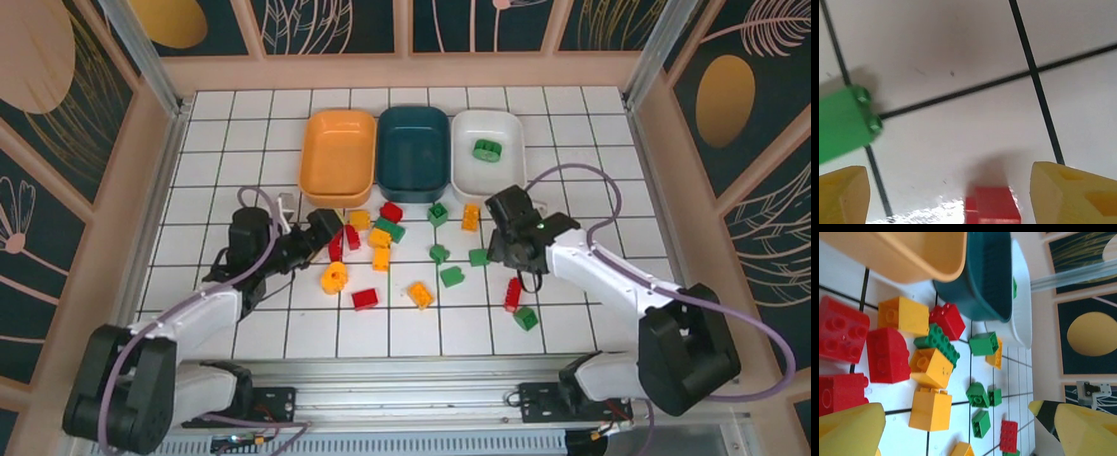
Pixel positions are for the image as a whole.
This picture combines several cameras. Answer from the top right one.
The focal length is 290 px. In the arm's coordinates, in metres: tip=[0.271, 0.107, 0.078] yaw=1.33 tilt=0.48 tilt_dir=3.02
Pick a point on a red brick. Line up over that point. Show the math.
Red brick: pixel (992, 217)
Going straight down, the gripper lands at: (955, 136)
Gap right in the image ≈ 0.018 m
Gap up in the image ≈ -0.032 m
Image right, in the arm's axes = (cos(yaw), sin(yaw)) = (cos(1.33), sin(1.33)) = (0.238, 0.971)
Image up, in the arm's axes = (-sin(yaw), cos(yaw)) = (-0.971, 0.238)
Move = gap right × image right + gap up × image up = 0.018 × (0.238, 0.971) + (-0.032) × (-0.971, 0.238) = (0.035, 0.010) m
New position = tip + move = (0.271, 0.107) + (0.035, 0.010) = (0.306, 0.117) m
Distance to move = √(0.035² + 0.010²) = 0.036 m
Lined up before moving (within 0.02 m)? 0.036 ≥ 0.02, so no
